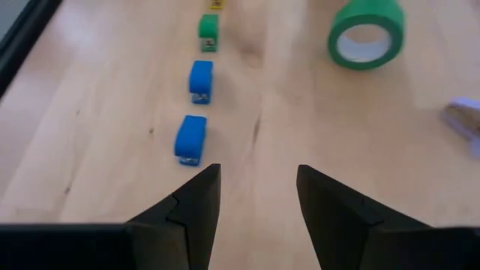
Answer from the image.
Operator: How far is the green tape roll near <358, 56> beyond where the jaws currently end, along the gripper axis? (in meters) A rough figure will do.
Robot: Still 0.14 meters.
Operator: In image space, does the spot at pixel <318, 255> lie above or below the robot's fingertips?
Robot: The spot at pixel <318, 255> appears below the robot's fingertips in the photo.
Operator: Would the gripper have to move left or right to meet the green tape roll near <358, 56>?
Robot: Looks like right.
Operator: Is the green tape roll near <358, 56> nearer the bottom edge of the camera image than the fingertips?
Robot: No.
